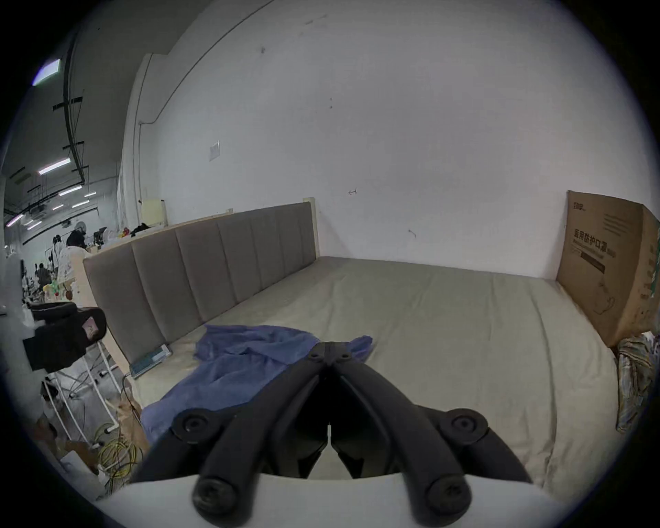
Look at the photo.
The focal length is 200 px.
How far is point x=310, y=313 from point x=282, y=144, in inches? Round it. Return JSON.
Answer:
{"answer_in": 44}
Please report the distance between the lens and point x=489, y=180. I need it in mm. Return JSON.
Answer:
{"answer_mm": 674}
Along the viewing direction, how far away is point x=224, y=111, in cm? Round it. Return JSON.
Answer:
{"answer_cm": 126}
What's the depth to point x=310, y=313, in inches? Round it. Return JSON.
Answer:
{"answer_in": 25}
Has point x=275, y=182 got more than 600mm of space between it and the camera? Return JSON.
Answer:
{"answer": true}
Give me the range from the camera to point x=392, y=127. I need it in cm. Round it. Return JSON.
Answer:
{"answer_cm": 81}
